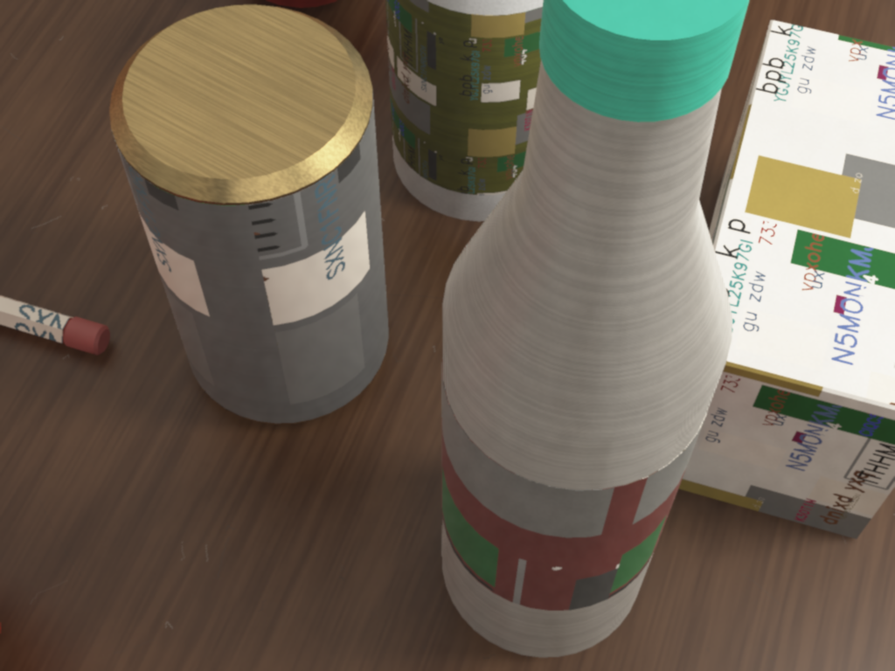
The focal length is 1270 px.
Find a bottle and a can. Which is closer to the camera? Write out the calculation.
Bottle: at (586, 327), depth ~ 23.0 cm
Can: at (260, 205), depth ~ 30.4 cm
Compare the depths: 23.0 < 30.4
Answer: bottle
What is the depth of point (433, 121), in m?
0.408
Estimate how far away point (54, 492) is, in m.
0.391
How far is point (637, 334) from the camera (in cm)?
23.1
